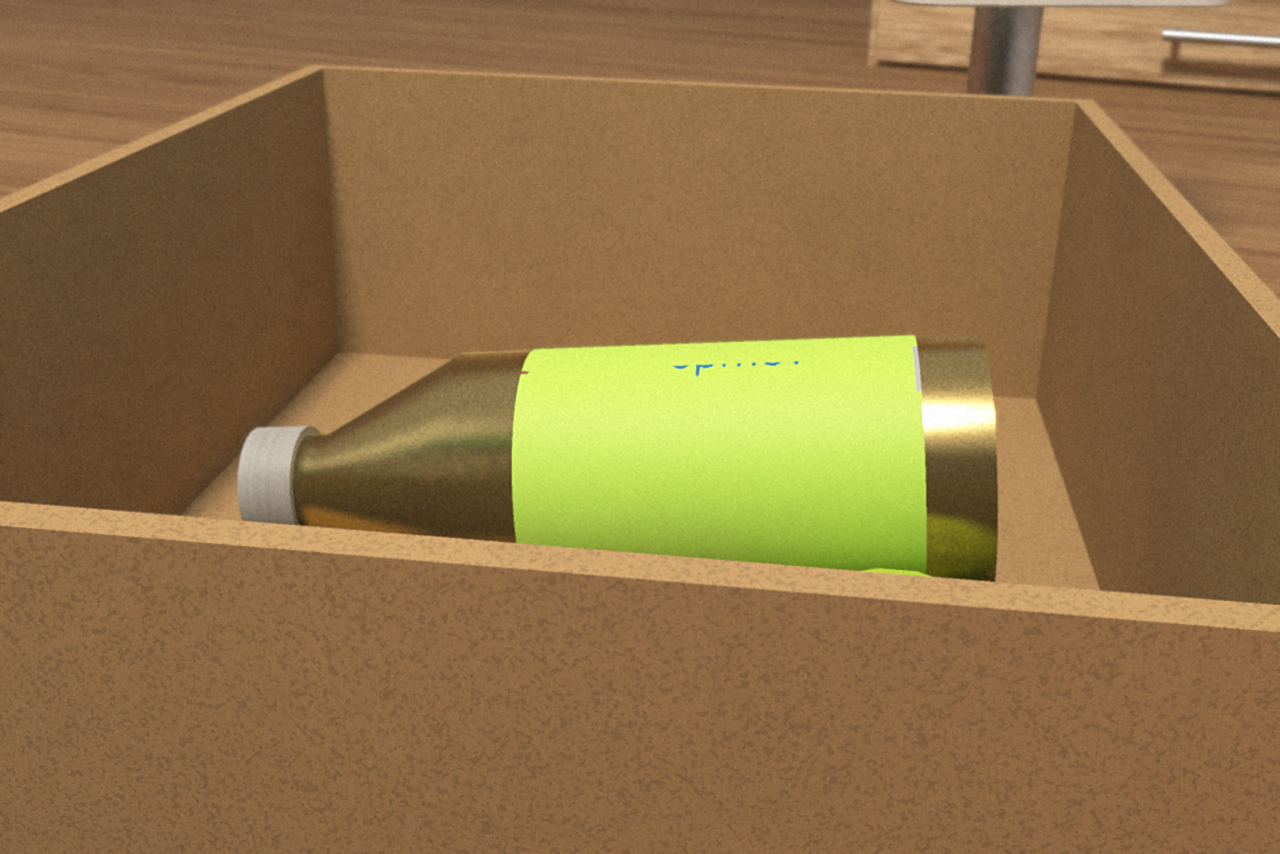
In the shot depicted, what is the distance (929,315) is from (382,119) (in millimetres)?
228

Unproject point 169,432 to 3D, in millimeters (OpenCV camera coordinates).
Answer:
(-146, 2, 453)

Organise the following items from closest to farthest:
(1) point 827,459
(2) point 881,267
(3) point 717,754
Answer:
1. (3) point 717,754
2. (1) point 827,459
3. (2) point 881,267

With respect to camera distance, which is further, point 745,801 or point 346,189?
point 346,189

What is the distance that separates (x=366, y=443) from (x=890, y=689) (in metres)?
0.184

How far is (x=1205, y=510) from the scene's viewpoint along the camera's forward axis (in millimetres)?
327

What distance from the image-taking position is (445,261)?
590 millimetres

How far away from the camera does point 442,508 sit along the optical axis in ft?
1.068

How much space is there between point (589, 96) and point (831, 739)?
40.5cm

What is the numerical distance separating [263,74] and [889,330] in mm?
879

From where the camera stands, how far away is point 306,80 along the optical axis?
550 millimetres

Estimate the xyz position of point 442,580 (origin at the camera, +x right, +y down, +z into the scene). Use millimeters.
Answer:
(-26, 20, 191)

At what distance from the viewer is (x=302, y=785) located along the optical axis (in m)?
0.206

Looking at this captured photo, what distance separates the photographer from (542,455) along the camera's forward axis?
1.059 ft

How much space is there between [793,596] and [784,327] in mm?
404

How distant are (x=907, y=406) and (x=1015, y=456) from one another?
225 mm

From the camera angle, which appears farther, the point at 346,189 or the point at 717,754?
the point at 346,189

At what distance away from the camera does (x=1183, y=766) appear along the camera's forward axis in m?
0.187

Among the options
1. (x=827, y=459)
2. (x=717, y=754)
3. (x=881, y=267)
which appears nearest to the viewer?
(x=717, y=754)

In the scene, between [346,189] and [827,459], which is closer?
[827,459]

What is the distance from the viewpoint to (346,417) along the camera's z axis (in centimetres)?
54.5

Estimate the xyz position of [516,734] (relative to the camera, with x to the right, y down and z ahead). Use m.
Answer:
(-0.017, 0.042, 0.198)

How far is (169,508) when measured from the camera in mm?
457
